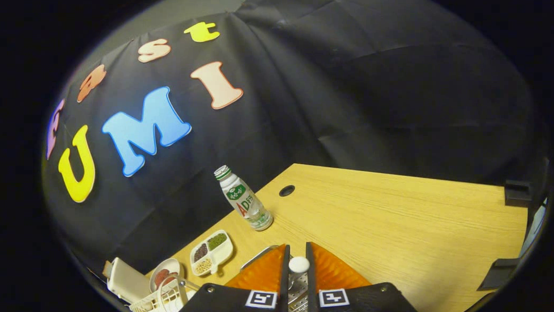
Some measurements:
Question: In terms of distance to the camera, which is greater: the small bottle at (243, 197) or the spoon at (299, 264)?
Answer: The small bottle

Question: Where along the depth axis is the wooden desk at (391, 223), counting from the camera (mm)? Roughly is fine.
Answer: 229 millimetres

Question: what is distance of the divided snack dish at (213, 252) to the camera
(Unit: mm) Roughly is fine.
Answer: 357 millimetres

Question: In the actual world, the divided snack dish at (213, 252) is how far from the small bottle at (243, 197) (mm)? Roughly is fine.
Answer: 197 millimetres

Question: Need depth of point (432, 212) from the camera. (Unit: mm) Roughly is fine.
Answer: 192 millimetres

